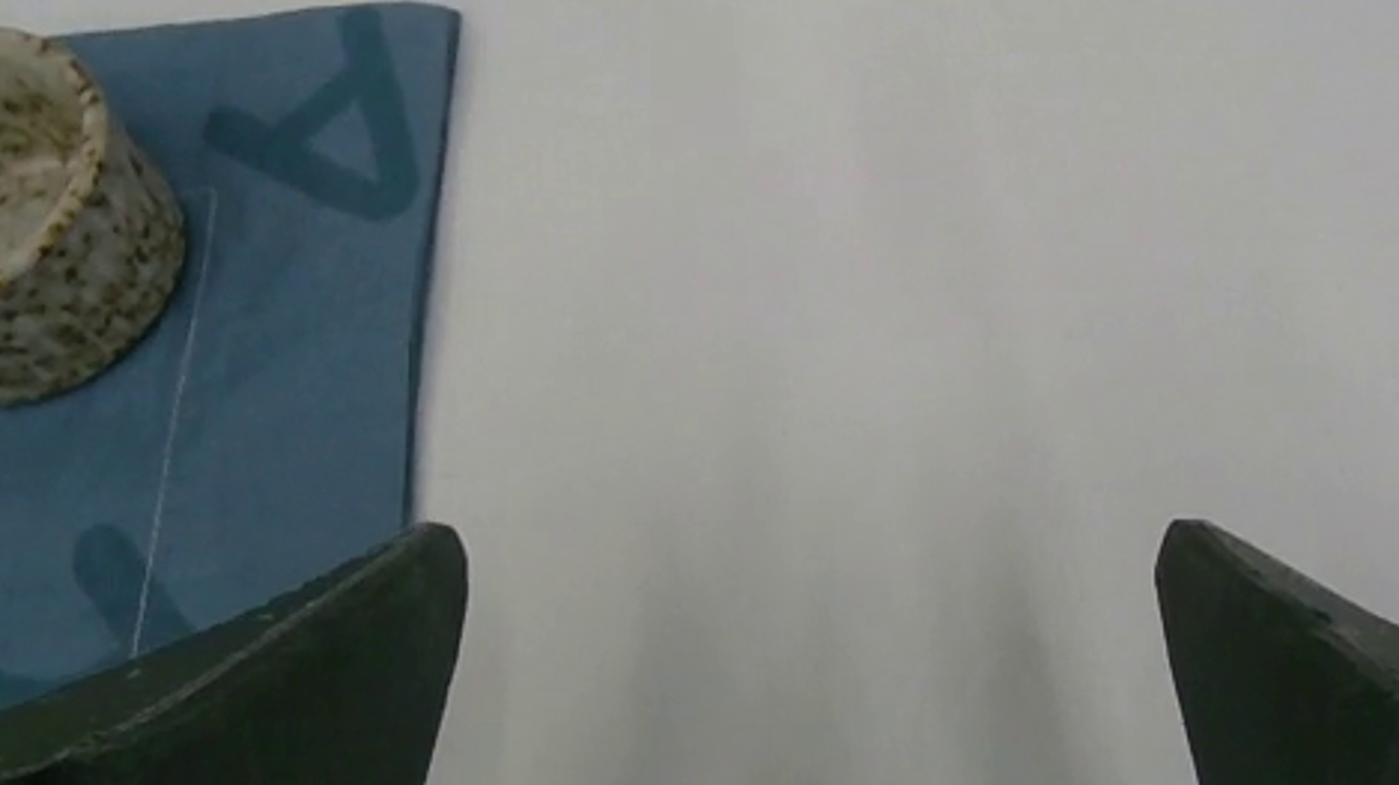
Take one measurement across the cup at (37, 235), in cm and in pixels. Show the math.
Actual span ≈ 7.2 cm
Endpoints: (37, 37), (37, 398)
Apparent span = 398 - 37 = 361 px
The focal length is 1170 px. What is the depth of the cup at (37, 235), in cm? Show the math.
Distance = focal length * actual span / apparent span = 1170 * 7.2 / 361 = 23.3 cm
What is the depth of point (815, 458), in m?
0.227
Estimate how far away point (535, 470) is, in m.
0.228
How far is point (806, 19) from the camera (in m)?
0.279
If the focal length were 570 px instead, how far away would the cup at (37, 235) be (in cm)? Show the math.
Distance = focal length * actual span / apparent span = 570 * 7.2 / 361 = 11.4 cm
